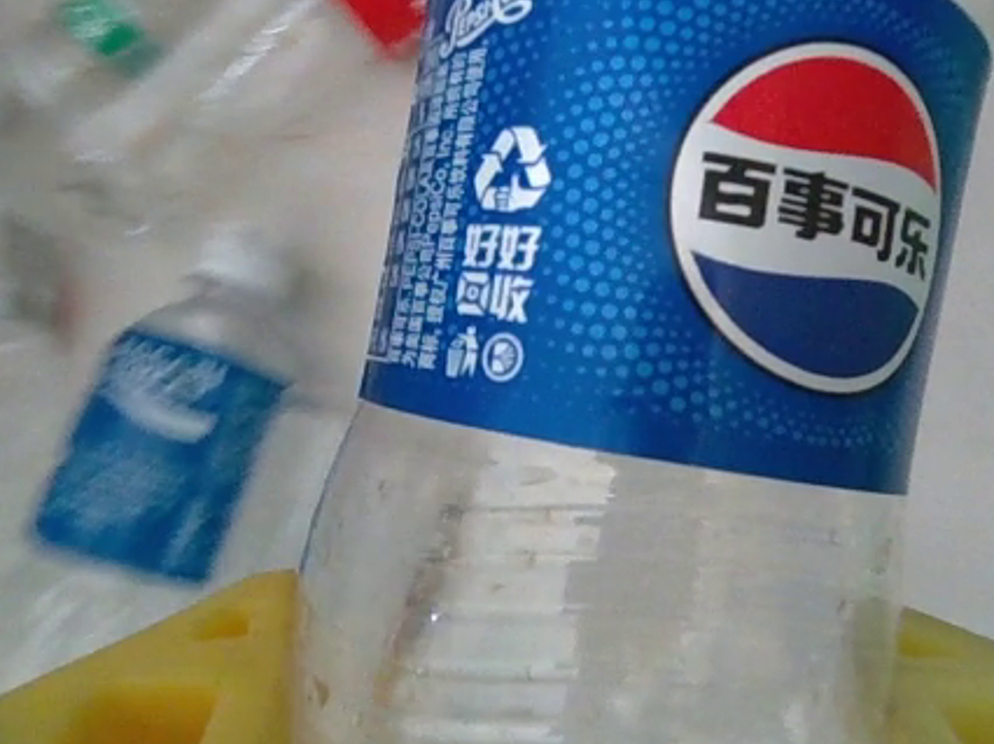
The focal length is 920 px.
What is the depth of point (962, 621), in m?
0.250
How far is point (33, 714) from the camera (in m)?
0.064
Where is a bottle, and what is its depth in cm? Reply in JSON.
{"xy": [603, 560], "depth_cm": 6.5}
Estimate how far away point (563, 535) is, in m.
0.065
